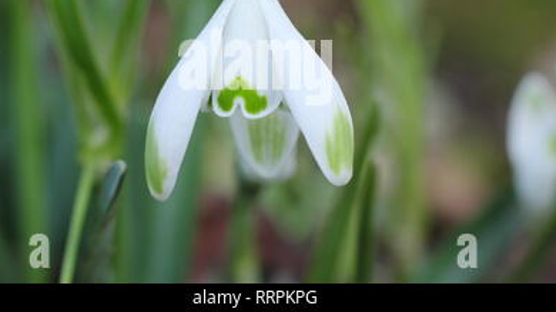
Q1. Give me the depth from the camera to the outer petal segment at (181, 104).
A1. about 0.159 meters

